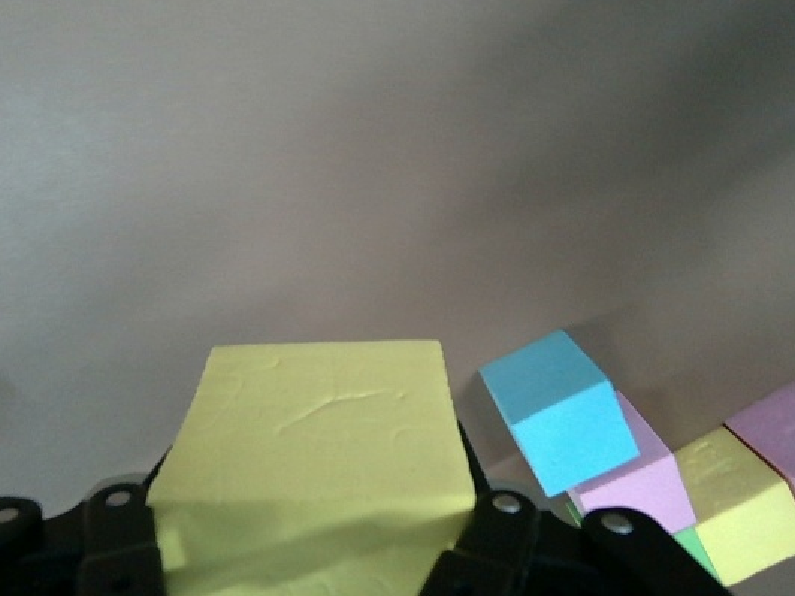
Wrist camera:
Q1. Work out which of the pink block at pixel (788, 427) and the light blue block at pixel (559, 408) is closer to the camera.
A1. the light blue block

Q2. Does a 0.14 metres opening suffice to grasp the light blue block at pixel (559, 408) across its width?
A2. yes

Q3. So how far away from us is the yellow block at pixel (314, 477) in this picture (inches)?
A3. roughly 4.6 inches

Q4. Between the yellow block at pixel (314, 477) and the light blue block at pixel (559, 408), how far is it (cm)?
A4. roughly 23.2 centimetres

